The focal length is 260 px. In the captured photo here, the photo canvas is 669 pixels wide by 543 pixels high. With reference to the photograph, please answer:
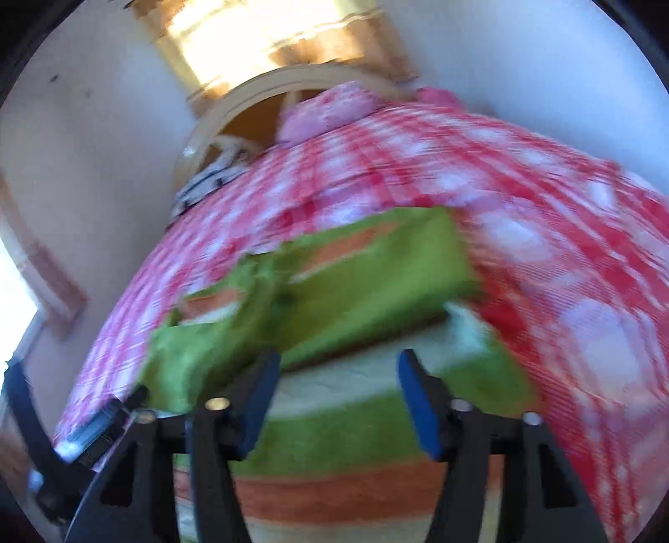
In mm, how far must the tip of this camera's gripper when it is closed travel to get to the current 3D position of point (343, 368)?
58

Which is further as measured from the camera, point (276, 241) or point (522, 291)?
point (276, 241)

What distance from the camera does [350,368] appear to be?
0.18 metres

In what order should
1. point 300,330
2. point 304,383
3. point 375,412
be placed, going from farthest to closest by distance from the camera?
point 300,330 → point 304,383 → point 375,412

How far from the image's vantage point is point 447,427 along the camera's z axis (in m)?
0.07

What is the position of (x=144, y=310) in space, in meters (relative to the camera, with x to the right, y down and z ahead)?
(-0.498, 0.057, 0.526)

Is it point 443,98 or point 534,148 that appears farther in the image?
point 443,98

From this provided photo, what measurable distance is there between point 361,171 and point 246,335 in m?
0.37

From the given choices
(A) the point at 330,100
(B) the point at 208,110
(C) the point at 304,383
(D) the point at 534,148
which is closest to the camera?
(C) the point at 304,383

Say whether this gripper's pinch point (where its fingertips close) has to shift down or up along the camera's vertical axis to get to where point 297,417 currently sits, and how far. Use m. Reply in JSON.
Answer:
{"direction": "down", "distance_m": 0.057}

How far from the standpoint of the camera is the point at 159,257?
0.88m

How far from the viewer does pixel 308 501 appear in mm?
119

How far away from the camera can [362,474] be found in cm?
12.2

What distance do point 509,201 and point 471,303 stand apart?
0.565 ft

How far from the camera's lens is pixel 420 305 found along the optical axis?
0.551 feet

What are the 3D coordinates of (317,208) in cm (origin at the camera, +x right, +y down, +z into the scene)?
(-3.4, -13.9, 43.6)

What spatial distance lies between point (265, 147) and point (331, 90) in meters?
0.64

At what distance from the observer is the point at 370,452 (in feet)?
0.43

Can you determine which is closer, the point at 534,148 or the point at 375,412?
the point at 375,412

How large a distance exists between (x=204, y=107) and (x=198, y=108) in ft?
0.15

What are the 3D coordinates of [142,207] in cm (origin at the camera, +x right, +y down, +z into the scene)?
(-170.0, -70.1, 169.6)

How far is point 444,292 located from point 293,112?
5.197 ft

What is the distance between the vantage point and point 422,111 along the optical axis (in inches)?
30.33

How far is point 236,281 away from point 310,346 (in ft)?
0.74

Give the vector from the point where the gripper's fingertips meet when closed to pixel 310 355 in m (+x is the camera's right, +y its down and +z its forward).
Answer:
(-0.021, 0.014, 0.058)

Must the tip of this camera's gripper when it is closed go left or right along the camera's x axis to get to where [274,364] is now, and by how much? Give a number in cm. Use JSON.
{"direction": "left", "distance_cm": 2.8}

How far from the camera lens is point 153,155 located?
57.22 inches
